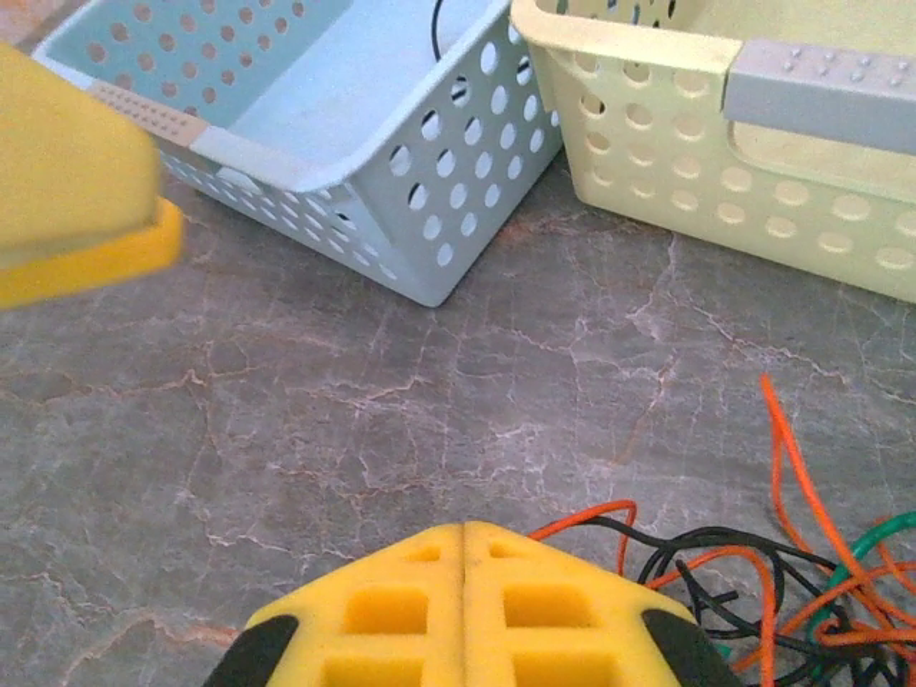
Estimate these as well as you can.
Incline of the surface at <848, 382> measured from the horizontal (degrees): 0 deg
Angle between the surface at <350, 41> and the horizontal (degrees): 0 deg
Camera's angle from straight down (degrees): 33 deg
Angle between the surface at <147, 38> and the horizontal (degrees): 87 deg
